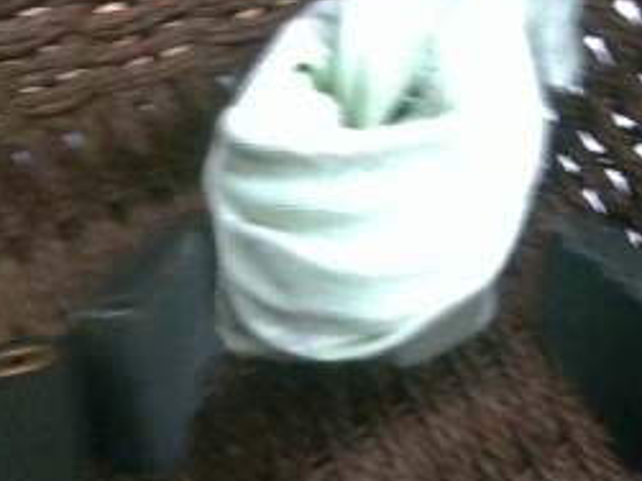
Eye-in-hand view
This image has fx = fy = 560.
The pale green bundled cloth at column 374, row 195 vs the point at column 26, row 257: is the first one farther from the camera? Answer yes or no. no
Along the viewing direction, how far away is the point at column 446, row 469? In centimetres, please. 12.6 centimetres
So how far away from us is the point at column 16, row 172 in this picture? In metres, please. 0.141 metres
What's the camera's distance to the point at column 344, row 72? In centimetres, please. 9.1 centimetres
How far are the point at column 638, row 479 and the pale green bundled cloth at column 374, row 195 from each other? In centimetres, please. 10.4 centimetres
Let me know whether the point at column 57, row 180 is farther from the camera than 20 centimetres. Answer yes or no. no
